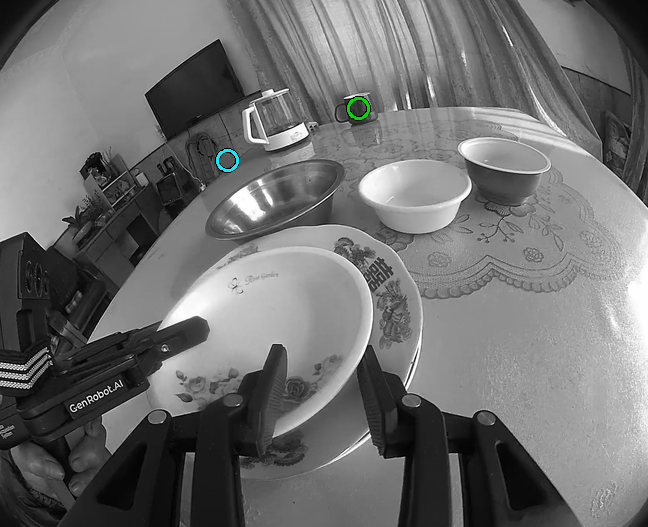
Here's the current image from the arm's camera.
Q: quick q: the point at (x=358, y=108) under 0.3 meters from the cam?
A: no
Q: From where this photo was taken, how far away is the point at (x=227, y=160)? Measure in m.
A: about 2.130 meters
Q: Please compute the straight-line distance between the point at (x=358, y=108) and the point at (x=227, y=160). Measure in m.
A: about 1.886 meters
